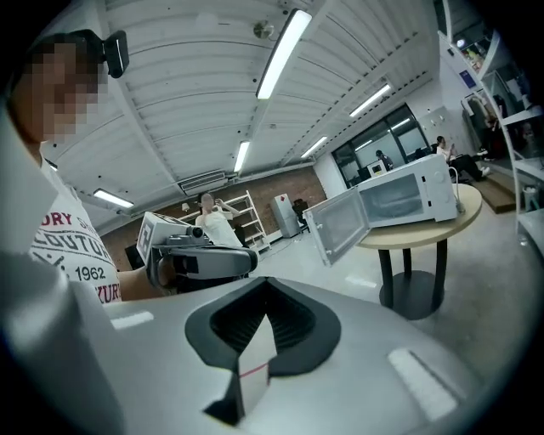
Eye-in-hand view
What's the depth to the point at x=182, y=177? About 334.8 centimeters.
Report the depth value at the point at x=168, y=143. About 190.8 centimeters.
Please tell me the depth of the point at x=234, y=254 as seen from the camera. About 13.6 centimeters.
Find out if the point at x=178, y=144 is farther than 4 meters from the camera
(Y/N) N.
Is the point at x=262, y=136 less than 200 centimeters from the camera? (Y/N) N.
